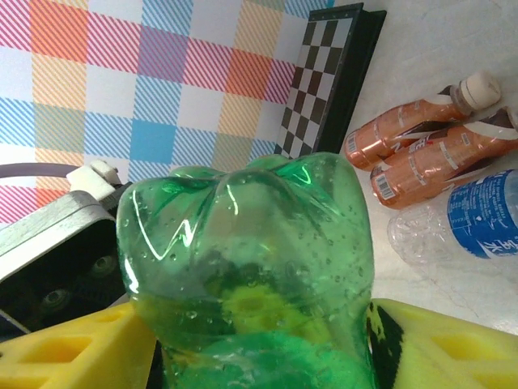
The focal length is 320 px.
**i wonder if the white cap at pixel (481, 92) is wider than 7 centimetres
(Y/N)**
N

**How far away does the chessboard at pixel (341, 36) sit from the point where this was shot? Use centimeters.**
47.9 centimetres

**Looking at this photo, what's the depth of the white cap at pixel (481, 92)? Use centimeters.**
28.0 centimetres

